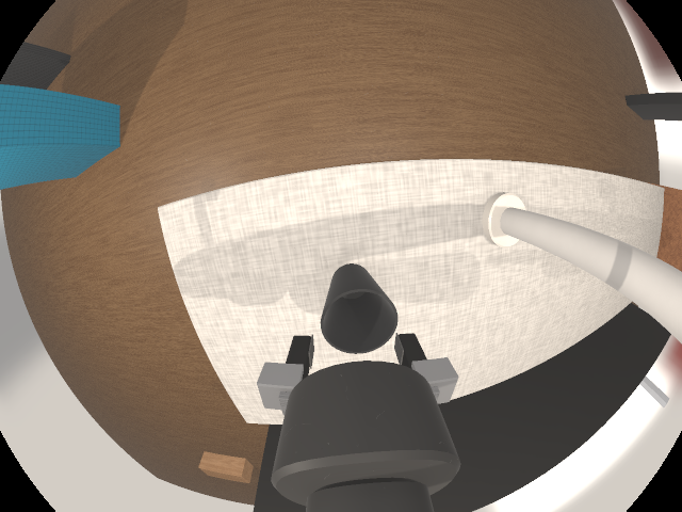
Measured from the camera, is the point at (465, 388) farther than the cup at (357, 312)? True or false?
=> true
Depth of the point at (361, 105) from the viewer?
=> about 33.3 inches
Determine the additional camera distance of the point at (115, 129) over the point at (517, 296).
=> about 14.0 inches
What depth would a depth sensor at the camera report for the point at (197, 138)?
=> about 33.2 inches
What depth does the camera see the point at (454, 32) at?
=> about 28.1 inches
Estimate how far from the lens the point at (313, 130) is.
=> about 34.3 inches
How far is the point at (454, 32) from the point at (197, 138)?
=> about 53.1 inches
